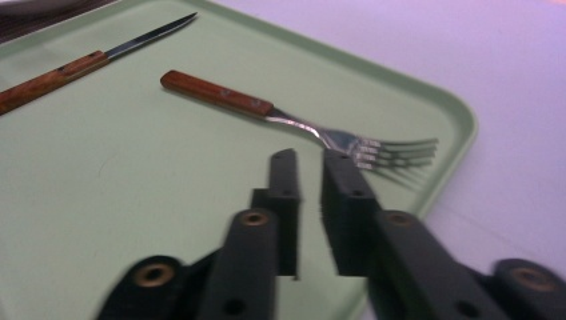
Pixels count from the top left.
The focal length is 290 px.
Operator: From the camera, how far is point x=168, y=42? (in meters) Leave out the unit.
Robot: 0.283
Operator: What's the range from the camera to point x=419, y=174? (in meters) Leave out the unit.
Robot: 0.174
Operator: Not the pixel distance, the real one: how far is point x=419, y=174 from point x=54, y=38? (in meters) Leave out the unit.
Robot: 0.368
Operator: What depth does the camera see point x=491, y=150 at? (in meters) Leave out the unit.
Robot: 0.187
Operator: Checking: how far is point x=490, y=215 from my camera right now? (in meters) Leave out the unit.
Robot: 0.159
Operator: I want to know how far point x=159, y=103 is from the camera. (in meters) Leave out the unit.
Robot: 0.225
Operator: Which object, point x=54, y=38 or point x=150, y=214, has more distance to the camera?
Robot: point x=54, y=38
